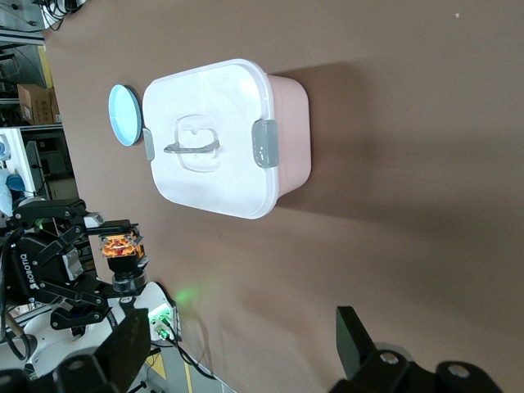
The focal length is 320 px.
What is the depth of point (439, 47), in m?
0.405
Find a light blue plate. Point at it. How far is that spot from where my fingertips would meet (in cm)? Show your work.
Where the fingertips would meet: at (243, 313), depth: about 16.4 cm
Light blue plate: at (124, 110), depth: about 98.0 cm
Ahead = object depth - fingertip depth = 98.0 - 16.4 = 81.6 cm
Right of the fingertips: about -42.2 cm
Down from the fingertips: about -33.3 cm
Total distance = sqrt(ahead^2 + right^2 + down^2) = sqrt(81.6^2 + (-42.2)^2 + (-33.3)^2) = 97.7 cm
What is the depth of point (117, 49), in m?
0.948
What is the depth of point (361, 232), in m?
0.544
